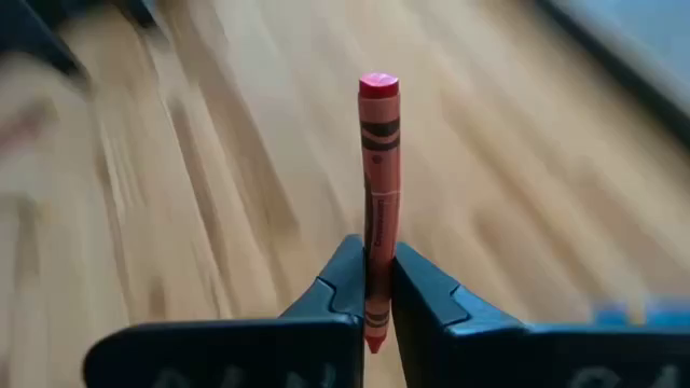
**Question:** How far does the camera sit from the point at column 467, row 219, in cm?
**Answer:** About 30.3 centimetres

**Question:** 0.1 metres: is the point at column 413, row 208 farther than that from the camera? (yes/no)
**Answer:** Yes

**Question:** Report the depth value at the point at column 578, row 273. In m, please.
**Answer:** About 0.272 metres

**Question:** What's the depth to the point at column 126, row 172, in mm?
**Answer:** About 391 millimetres

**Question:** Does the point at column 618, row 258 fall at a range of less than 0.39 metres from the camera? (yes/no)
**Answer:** Yes

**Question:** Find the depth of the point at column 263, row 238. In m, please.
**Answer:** About 0.332 metres

